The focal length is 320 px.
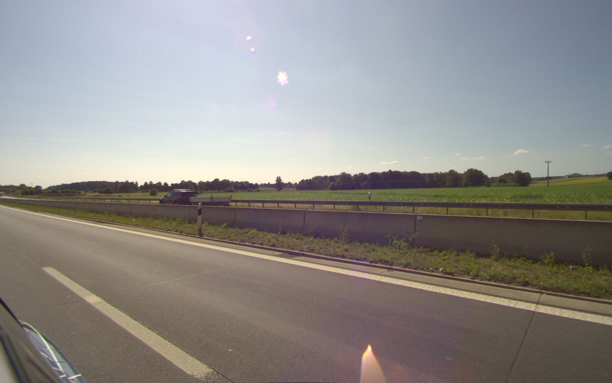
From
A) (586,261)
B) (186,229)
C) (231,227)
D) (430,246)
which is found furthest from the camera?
(186,229)

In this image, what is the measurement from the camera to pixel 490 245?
6.41m

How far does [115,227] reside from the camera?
613 inches

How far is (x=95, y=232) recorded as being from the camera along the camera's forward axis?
42.6ft

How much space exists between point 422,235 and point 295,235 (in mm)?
3835

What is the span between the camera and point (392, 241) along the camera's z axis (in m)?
7.73

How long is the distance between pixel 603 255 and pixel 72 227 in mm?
19291

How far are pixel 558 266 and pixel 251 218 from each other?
8.66 meters

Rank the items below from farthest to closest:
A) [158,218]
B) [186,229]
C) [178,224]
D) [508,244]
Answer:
[158,218] > [178,224] > [186,229] > [508,244]

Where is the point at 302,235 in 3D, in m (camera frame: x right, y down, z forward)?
(0.04, 1.29, 9.45)

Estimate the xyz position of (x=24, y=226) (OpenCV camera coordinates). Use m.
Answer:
(-14.05, 1.79, 16.14)

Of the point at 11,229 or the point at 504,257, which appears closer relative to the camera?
the point at 504,257

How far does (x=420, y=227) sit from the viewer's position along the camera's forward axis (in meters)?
7.41

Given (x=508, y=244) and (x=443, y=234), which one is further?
(x=443, y=234)

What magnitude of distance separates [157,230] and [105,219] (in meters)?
7.71

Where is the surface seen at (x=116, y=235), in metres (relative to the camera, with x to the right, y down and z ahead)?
(-6.92, 1.63, 11.90)

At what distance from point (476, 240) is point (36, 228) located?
60.5ft

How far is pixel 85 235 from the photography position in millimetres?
11982

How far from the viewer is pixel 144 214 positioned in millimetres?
17639

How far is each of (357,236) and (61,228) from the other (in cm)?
1436

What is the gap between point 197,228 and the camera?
12673 millimetres

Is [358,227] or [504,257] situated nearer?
[504,257]

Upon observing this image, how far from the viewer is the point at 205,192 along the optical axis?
25850mm
